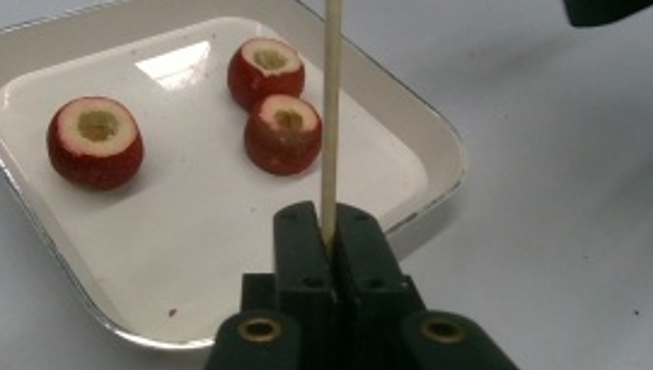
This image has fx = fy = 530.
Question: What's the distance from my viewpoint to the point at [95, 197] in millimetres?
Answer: 170 mm.

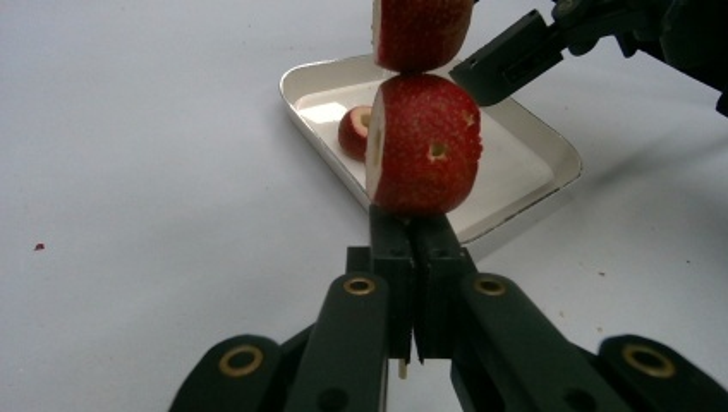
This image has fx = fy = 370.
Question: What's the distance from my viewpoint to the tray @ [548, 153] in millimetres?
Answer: 245 mm.

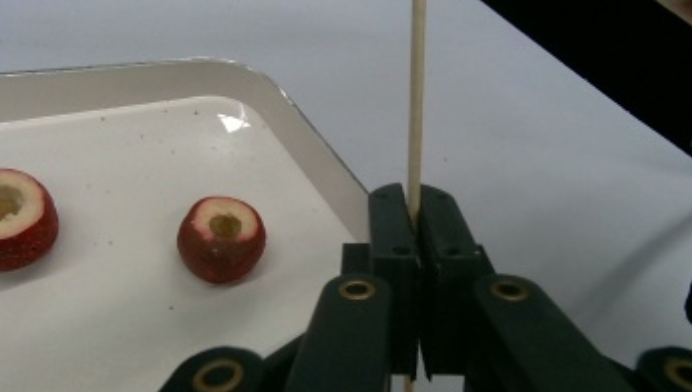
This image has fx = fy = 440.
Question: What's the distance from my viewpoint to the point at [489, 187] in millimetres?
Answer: 247 mm.

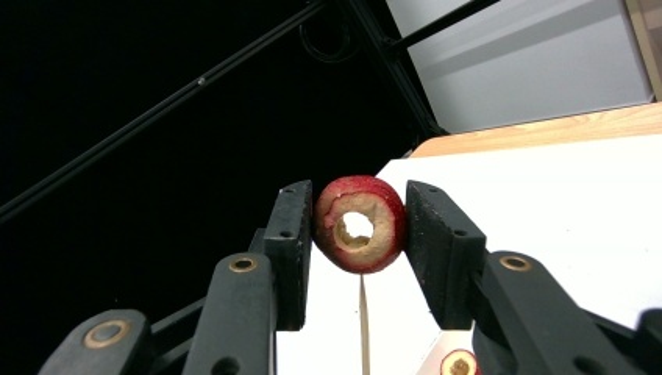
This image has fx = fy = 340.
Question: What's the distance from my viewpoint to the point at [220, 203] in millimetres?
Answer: 1209 mm.

